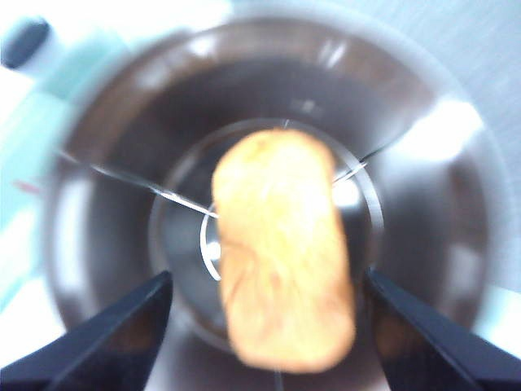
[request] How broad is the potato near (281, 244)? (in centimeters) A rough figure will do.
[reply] 4 centimeters.
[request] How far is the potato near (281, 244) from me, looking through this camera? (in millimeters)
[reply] 126 millimeters.
